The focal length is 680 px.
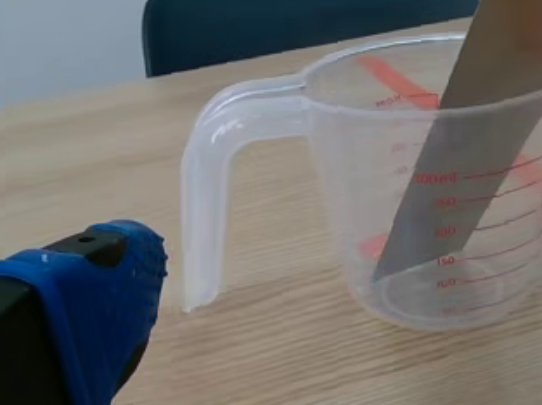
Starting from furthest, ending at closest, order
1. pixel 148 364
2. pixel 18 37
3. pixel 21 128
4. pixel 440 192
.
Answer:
pixel 18 37 > pixel 21 128 > pixel 148 364 > pixel 440 192

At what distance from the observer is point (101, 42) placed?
1371 mm

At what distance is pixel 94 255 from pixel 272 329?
0.158m

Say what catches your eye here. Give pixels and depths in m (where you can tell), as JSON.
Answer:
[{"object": "grey metal strip", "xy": [494, 96], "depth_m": 0.187}, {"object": "clear cup", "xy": [433, 182]}]

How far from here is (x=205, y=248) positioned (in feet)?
0.819

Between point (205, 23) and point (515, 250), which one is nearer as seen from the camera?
point (515, 250)

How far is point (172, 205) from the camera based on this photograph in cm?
37.1

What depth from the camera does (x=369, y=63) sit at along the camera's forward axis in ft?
0.871

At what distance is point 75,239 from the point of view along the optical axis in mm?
107

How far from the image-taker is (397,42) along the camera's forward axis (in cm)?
26.2

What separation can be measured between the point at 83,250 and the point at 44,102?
53.4 centimetres

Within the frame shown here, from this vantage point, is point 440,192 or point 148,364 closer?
point 440,192

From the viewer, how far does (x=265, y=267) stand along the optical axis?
0.295m

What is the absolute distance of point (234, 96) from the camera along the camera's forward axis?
22.9 centimetres

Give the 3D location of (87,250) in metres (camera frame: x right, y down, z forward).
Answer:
(-0.027, 0.007, 0.103)

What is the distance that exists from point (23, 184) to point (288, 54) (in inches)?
11.32

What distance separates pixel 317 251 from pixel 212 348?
7.5cm

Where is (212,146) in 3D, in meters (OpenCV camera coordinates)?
(-0.018, -0.018, 0.226)
